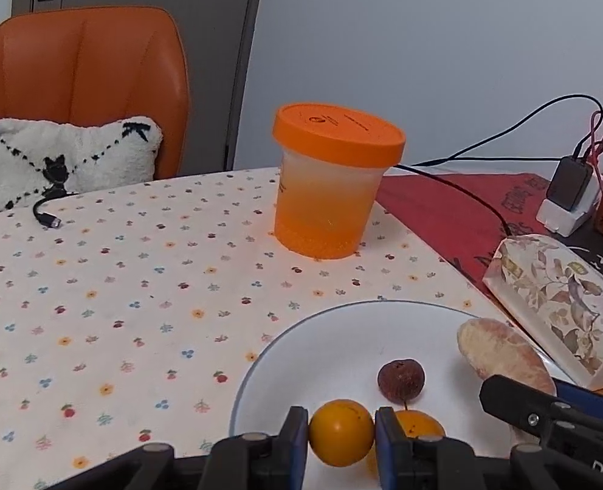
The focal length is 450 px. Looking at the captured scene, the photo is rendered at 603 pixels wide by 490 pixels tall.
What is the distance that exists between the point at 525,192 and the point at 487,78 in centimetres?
34.3

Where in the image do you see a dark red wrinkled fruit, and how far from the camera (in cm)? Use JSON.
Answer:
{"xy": [400, 379], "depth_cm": 22.8}

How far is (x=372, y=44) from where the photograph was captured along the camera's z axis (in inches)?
43.28

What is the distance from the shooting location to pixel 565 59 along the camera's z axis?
68.2 centimetres

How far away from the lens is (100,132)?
67.5 centimetres

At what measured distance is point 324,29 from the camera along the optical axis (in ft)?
4.103

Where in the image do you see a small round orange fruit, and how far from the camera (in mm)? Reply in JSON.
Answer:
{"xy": [340, 431], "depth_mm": 131}

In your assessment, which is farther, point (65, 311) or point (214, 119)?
point (214, 119)

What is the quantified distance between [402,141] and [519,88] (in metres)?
0.616

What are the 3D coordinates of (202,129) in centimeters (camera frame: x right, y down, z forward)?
(-39.0, -46.0, 171.8)

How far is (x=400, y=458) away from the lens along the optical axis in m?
0.100

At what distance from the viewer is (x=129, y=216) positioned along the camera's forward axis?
0.377 meters

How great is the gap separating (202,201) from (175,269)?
0.373 ft

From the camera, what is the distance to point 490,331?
0.211 metres

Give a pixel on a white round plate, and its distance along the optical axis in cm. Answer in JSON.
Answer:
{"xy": [287, 354], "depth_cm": 22.0}

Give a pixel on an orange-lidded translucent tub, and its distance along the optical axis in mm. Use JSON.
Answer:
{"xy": [330, 185], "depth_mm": 330}

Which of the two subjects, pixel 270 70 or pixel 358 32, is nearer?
pixel 358 32

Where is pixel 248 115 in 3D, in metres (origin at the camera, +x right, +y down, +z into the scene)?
(-0.209, -0.505, 1.711)

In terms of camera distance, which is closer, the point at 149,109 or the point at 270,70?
the point at 149,109

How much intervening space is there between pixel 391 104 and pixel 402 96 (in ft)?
0.136

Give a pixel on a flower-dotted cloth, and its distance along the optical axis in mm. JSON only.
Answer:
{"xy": [44, 329], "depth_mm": 250}

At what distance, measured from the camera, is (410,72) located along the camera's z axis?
1.012 meters
